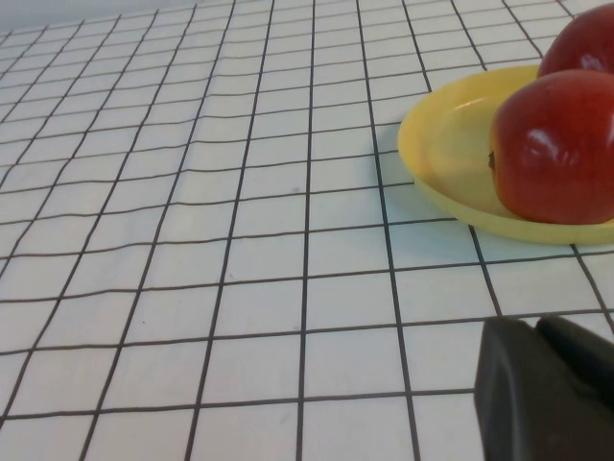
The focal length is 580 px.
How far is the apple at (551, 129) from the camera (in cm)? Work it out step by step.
True size ≈ 7.2 cm
Endpoints: (551, 74), (551, 222)
Size in the image = 222 − 74 = 148 px
Distance = focal length × true size / size in the image = 580 × 7.2 / 148 = 28.2 cm
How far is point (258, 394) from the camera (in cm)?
26.6
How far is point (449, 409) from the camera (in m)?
0.24
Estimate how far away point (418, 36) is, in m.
0.55
